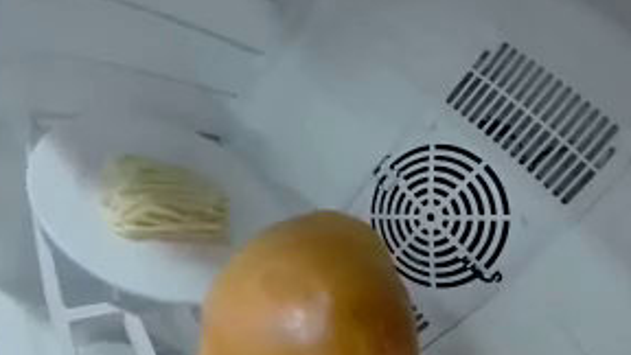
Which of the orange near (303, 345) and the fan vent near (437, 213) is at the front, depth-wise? orange
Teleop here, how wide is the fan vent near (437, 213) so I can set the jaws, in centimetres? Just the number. 7.8
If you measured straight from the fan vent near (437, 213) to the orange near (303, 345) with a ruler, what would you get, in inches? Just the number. 4.9
